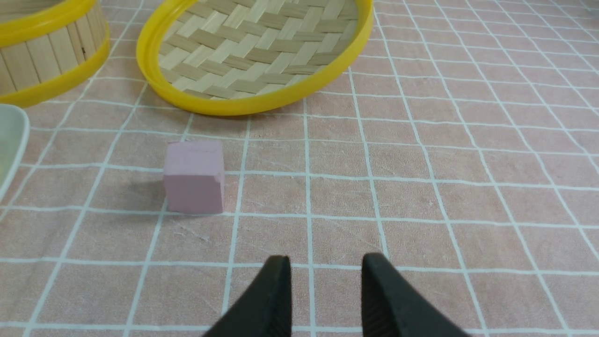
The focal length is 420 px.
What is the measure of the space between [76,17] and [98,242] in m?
0.210

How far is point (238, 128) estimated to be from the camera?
345 mm

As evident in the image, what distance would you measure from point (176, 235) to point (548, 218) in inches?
9.66

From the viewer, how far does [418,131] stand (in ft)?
1.164

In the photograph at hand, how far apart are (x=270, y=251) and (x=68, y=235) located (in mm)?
123

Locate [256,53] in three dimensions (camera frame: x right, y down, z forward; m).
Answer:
(-0.049, -0.116, 0.401)

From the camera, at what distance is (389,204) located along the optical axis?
292mm

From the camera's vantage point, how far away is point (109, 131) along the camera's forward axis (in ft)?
1.090

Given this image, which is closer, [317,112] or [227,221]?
[227,221]

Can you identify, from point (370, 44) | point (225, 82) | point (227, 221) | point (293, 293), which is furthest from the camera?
point (370, 44)

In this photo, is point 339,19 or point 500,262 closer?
point 500,262

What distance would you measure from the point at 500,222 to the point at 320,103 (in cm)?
17.9

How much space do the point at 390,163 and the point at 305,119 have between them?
0.085 m

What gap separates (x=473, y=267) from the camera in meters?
0.256

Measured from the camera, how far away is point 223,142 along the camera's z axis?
1.085ft

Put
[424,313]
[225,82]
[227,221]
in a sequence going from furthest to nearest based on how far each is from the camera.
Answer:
[225,82], [227,221], [424,313]

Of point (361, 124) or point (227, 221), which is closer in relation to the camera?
point (227, 221)

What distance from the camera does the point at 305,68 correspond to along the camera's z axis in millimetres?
363

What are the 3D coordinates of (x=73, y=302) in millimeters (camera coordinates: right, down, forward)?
(-125, 67, 227)

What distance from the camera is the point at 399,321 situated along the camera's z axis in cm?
8.1

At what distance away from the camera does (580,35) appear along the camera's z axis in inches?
20.17

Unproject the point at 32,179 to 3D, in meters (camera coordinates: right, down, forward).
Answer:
(-0.188, 0.002, 0.291)

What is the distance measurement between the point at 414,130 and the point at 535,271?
0.478 ft
